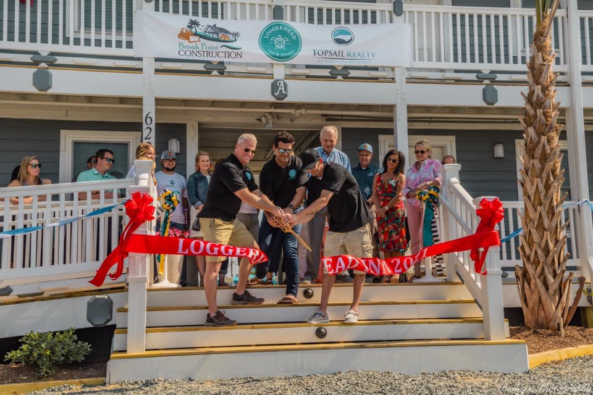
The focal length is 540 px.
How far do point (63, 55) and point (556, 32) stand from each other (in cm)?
914

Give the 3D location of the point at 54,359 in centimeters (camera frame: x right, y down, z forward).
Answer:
(-224, 150, 502)

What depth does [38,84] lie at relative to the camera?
24.3 ft

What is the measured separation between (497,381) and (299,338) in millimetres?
1733

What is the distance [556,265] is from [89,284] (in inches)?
204

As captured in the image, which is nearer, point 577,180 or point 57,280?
point 57,280

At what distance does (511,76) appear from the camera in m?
9.62

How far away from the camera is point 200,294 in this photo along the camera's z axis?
5461mm

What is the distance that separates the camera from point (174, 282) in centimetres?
619

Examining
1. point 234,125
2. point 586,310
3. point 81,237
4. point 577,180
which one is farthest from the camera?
point 234,125

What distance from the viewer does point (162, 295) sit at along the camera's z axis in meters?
5.43

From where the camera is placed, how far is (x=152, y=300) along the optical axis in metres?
5.40

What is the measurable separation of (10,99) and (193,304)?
5106 mm

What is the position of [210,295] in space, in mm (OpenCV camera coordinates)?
(-775, 892, 4902)

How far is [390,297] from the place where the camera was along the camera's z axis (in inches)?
228

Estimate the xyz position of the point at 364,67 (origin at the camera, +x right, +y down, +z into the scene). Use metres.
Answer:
(1.24, -2.37, 9.88)

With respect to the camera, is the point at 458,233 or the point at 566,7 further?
the point at 566,7

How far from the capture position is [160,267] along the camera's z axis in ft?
19.2

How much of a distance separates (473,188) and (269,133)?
13.7 ft

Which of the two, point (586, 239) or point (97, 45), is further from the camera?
point (97, 45)

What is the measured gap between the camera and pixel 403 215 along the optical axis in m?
6.34

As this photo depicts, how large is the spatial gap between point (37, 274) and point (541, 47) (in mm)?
5982

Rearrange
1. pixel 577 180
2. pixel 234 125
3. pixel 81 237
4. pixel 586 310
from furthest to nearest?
pixel 234 125
pixel 577 180
pixel 586 310
pixel 81 237
